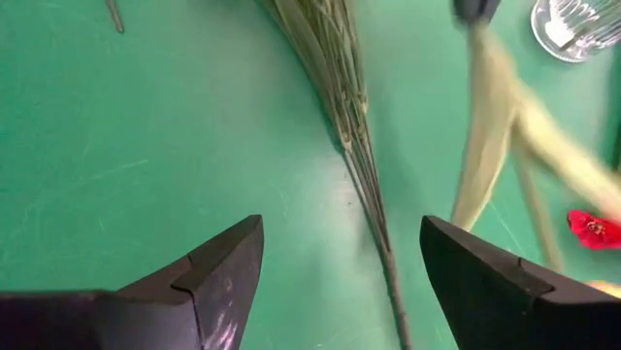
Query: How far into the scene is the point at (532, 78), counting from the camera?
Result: Approximately 24.7 centimetres.
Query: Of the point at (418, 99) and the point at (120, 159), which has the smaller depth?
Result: The point at (120, 159).
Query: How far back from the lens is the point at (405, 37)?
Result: Approximately 23.8 centimetres.
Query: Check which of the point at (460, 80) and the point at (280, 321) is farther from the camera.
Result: The point at (460, 80).
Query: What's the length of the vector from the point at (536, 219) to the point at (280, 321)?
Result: Approximately 18.9 centimetres.
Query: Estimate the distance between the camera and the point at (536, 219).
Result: Approximately 22.1 centimetres.
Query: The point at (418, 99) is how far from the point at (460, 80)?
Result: Approximately 4.0 centimetres.
